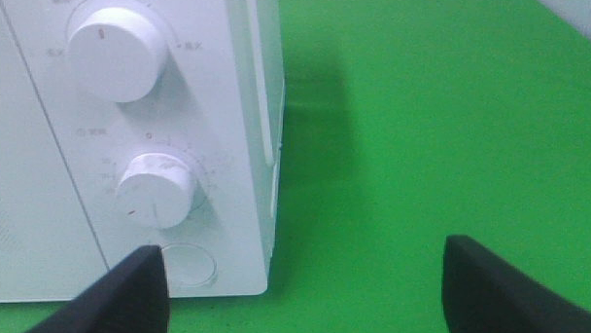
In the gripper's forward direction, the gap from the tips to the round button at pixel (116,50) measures 10 cm.
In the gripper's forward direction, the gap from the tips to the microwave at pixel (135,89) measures 10 cm.
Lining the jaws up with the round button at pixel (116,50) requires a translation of 7 cm to the left and 4 cm up.
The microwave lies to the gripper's left.
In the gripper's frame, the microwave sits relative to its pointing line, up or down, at 2 cm up.
